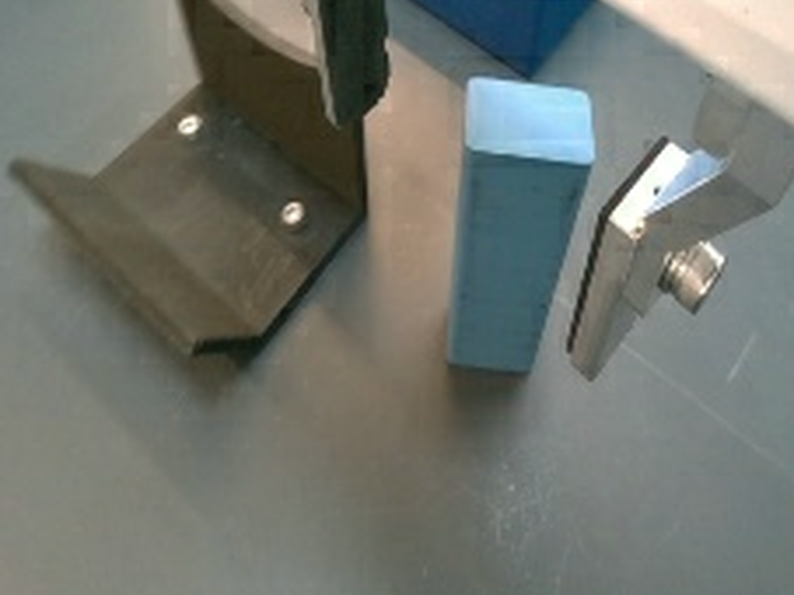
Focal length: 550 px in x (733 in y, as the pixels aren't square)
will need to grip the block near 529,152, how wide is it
1.5 in
